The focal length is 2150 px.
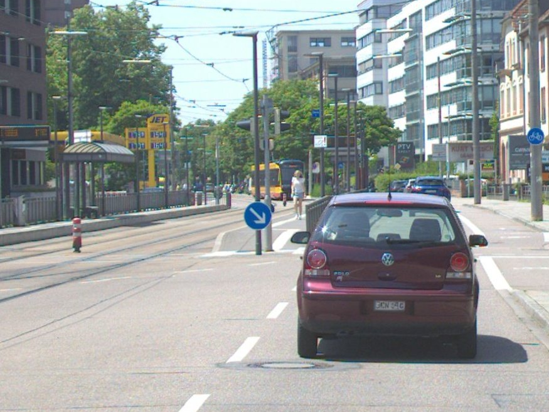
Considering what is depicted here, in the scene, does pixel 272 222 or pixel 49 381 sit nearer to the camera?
pixel 49 381

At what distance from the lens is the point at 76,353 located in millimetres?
19967

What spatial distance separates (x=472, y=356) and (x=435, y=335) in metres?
1.23

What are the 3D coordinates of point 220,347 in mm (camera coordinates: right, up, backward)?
(-513, -1337, -20482)

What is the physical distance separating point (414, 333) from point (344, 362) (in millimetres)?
885

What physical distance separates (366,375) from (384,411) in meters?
2.71

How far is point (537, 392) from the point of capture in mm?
16351

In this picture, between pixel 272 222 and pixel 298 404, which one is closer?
pixel 298 404

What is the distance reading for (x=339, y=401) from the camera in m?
15.5

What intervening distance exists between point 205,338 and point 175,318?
3.31 metres

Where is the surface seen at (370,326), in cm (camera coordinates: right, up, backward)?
(81, -101, -1821)

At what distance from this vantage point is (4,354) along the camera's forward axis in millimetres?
19978

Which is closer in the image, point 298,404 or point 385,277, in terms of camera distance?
point 298,404

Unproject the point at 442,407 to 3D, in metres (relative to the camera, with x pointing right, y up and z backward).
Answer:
(1.18, -1.41, -15.08)

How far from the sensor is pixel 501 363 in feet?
61.0

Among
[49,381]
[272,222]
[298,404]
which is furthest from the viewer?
[272,222]

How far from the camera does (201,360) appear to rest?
61.7 feet

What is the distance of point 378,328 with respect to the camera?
1816 centimetres

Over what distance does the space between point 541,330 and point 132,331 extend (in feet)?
14.1

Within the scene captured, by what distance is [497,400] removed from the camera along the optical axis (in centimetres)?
1569

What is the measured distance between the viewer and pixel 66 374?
701 inches

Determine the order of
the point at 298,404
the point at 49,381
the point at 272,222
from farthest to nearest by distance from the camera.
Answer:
the point at 272,222
the point at 49,381
the point at 298,404

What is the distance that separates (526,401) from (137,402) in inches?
112
